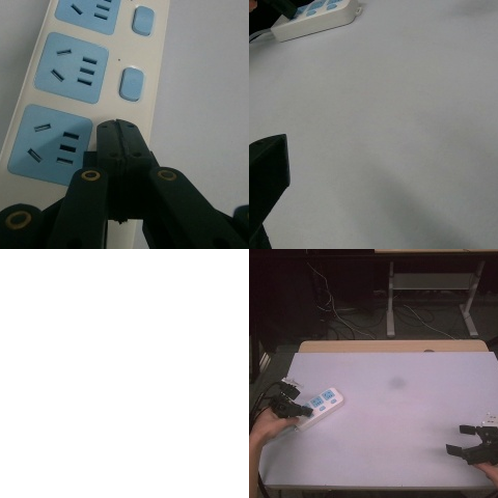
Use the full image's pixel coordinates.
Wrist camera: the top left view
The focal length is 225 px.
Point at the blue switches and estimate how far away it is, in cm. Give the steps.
Location: (133, 82)
Edge pixels: (120, 82), (143, 87)
Apparent size = √((143 − 120)² + (87 − 82)²) = 24 px
Physical size ≈ 1.3 cm
Depth = focal length × physical size ÷ apparent size = 225 × 1.3 ÷ 24 = 12.2 cm
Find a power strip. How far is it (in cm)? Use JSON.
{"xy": [66, 78], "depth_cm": 11.9}
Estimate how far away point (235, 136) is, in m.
0.16
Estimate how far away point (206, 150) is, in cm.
15.6
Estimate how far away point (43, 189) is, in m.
0.10
